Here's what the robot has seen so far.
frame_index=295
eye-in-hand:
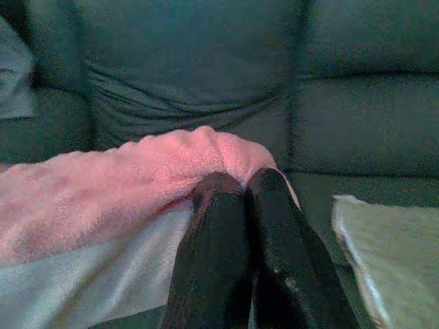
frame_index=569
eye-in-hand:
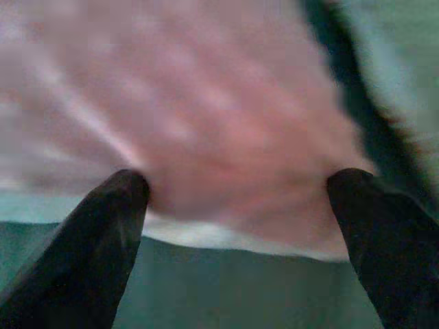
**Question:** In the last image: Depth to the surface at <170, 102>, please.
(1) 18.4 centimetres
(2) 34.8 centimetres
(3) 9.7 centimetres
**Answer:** 3

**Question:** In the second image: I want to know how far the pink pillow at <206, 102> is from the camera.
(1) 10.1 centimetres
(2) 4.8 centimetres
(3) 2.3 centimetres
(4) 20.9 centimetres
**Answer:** 1

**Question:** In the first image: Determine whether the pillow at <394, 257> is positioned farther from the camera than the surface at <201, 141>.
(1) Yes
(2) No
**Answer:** 1

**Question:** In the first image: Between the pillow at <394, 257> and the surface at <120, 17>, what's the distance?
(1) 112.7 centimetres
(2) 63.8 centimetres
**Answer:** 2

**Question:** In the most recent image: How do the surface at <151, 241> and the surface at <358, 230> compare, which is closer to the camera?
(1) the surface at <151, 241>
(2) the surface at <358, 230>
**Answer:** 2

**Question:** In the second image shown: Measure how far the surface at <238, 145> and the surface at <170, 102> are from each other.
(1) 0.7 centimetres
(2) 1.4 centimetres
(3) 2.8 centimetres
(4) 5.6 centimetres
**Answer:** 3

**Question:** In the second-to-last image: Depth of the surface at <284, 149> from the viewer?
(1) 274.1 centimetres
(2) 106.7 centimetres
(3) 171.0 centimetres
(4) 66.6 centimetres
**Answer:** 4

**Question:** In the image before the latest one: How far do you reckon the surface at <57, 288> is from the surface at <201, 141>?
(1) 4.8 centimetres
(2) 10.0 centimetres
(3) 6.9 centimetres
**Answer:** 3

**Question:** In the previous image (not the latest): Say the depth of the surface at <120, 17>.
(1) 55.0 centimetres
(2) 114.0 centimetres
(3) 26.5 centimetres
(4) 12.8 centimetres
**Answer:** 1

